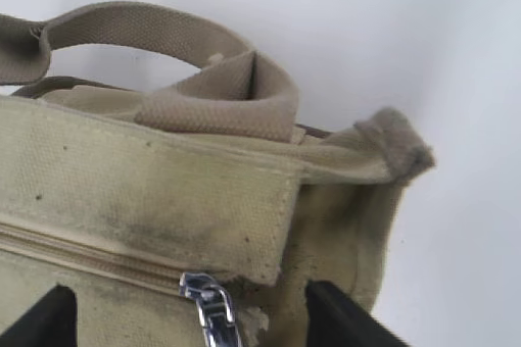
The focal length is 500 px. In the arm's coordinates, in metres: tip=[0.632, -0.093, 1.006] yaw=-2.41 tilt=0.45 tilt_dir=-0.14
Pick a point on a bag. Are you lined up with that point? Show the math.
Bag: at (106, 192)
Spot straight below the gripper: (213, 303)
Offset right in the image ≈ -0.036 m
Offset up in the image ≈ 0.032 m
Image right, in the arm's axes = (cos(yaw), sin(yaw)) = (cos(-2.41), sin(-2.41)) = (-0.744, -0.668)
Image up, in the arm's axes = (-sin(yaw), cos(yaw)) = (0.668, -0.744)
Move = offset right · image right + offset up · image up = -0.036 · (-0.744, -0.668) + 0.032 · (0.668, -0.744) = (0.048, 0.000) m
Goal = tip + move = (0.632, -0.093) + (0.048, 0.000) = (0.680, -0.093) m
Length of the move = √(0.048² + 0.000²) = 0.048 m
Lined up (within 0.02 m)? 0.048 ≥ 0.02, so no
